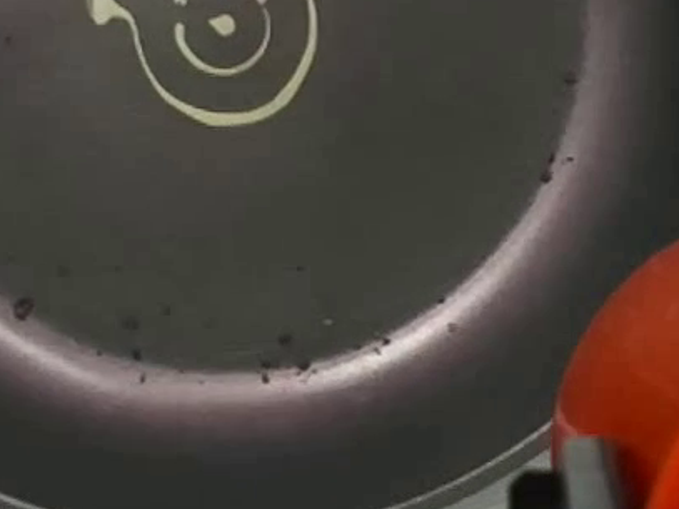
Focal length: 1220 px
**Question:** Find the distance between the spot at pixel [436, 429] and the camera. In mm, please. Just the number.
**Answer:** 392

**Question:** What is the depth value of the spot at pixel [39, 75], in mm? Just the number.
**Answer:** 389

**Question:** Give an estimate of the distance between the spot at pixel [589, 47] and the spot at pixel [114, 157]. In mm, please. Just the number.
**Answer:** 155

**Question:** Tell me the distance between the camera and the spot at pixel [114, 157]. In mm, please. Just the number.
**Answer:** 396

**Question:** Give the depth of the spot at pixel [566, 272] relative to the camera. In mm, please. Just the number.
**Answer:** 401

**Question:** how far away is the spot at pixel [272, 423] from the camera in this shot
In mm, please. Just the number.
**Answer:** 406

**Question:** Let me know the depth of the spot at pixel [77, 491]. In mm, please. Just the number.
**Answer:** 369

